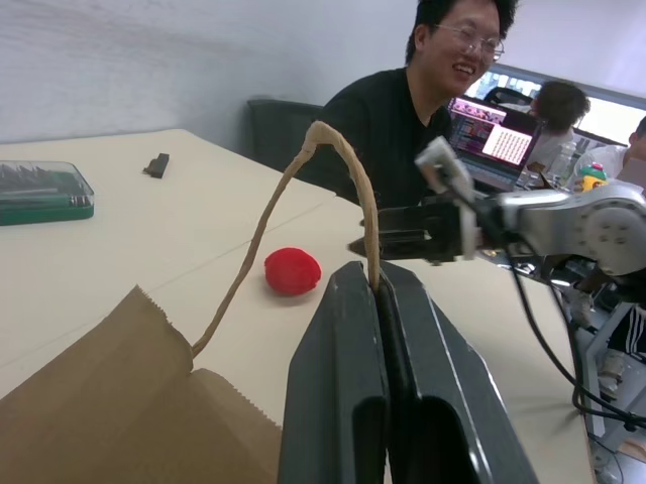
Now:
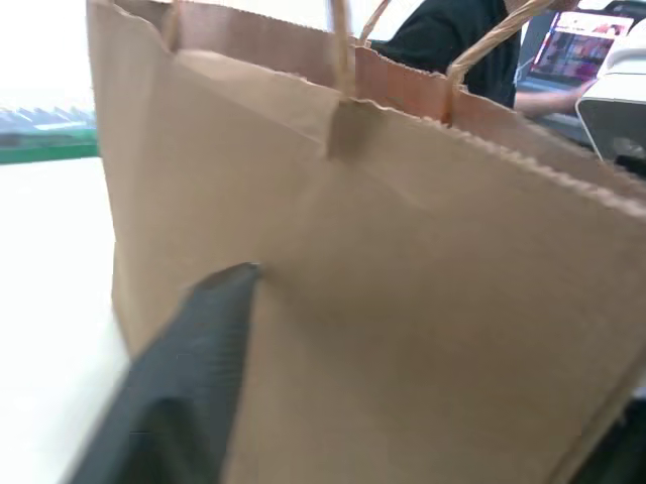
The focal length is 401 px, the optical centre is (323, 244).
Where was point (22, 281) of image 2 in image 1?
out of view
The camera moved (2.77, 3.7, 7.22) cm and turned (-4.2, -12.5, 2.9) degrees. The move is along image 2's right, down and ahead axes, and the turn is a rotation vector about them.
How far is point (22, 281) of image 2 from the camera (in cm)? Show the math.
In image 1: out of view, so can't triangulate
Depth by eye ~ 26.7 cm
